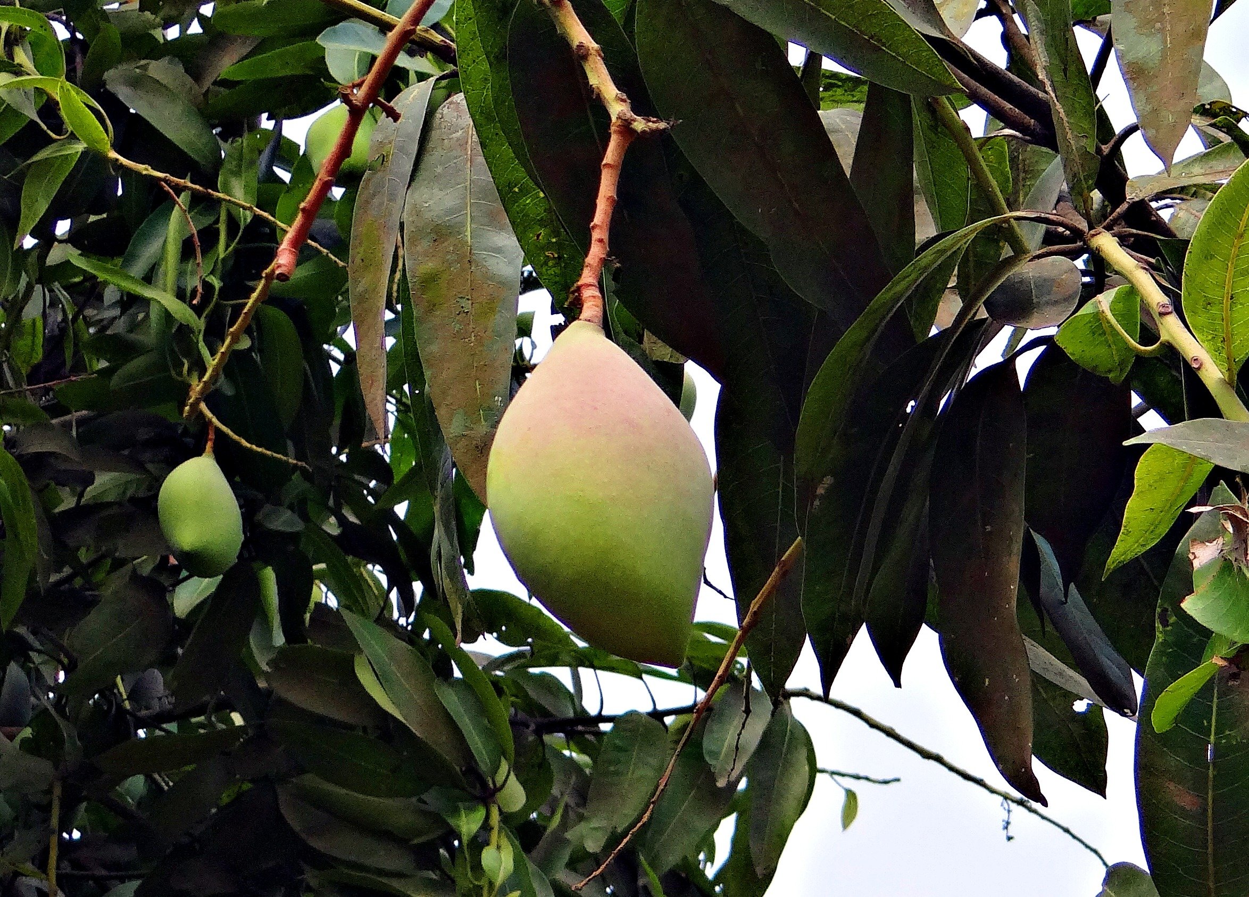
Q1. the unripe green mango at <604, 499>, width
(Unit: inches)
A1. I'd estimate 2.6 in.

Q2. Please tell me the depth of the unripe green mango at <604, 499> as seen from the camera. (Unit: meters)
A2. Roughly 0.556 m.

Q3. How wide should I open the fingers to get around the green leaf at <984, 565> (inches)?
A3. I'd say 1.3 in.

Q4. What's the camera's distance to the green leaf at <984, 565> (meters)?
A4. Maybe 0.742 m.

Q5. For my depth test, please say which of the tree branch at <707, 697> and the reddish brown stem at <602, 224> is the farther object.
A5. That would be the tree branch.

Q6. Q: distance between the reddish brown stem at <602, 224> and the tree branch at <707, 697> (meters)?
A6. Looks like 0.218 m.

